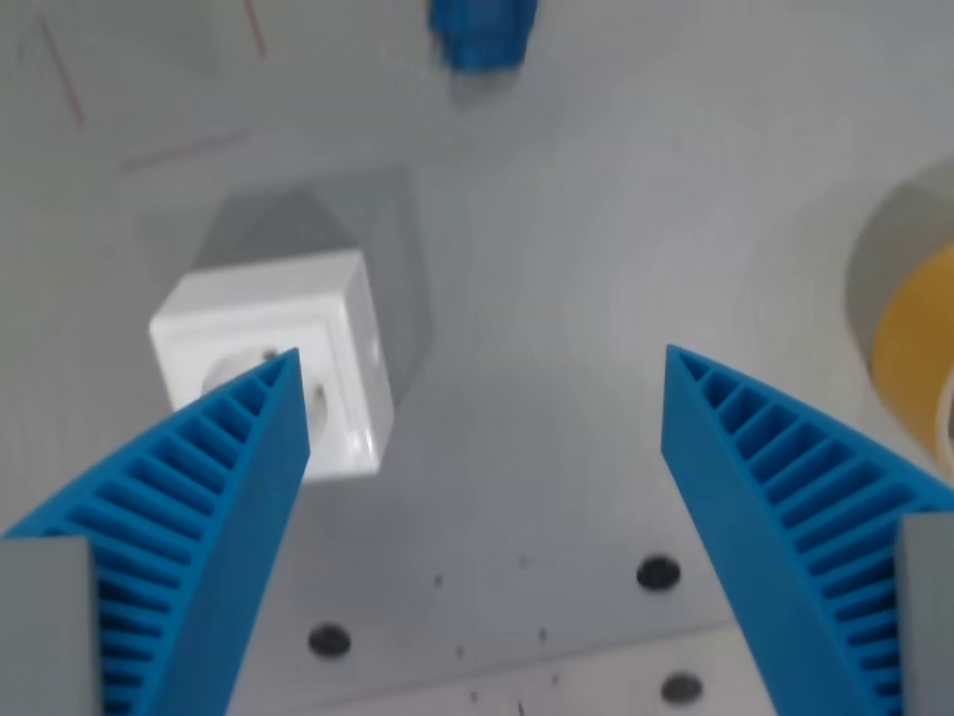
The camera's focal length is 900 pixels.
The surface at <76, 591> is 9 inches above the table.
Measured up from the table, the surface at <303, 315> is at 2 inches.
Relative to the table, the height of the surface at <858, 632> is 9 inches.
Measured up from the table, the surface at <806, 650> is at 9 inches.
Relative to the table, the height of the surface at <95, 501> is 9 inches.
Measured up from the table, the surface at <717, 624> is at 0 inches.
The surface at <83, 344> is 0 inches above the table.
